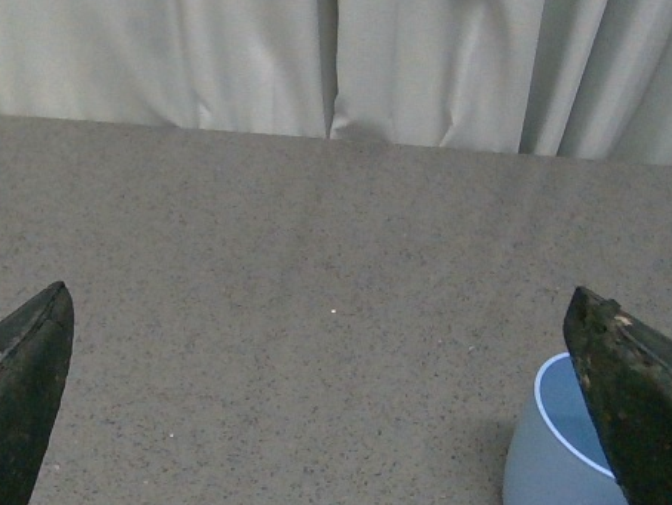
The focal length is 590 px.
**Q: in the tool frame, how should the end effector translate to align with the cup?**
Move 0.131 m right and 0.182 m down.

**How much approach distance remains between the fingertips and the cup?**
The cup: 0.099 m.

